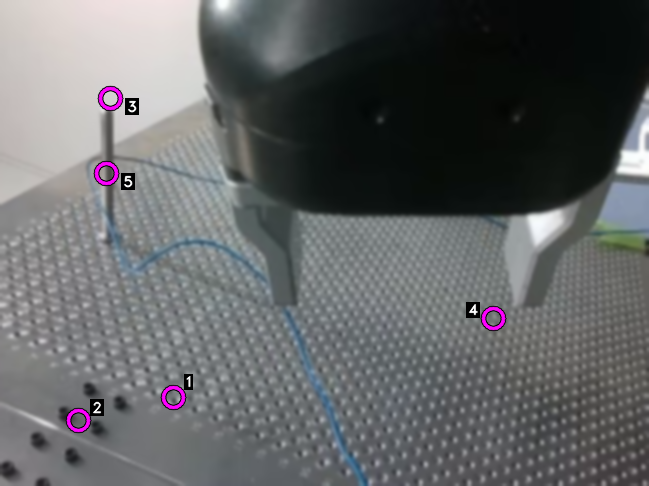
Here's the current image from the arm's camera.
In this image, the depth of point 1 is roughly 0.546 m.
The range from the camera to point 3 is 1.789 m.
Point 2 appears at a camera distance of 0.510 m.
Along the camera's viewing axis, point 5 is 0.671 m out.
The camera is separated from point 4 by 0.727 m.
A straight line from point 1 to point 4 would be 0.383 m long.
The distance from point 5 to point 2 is 0.272 m.
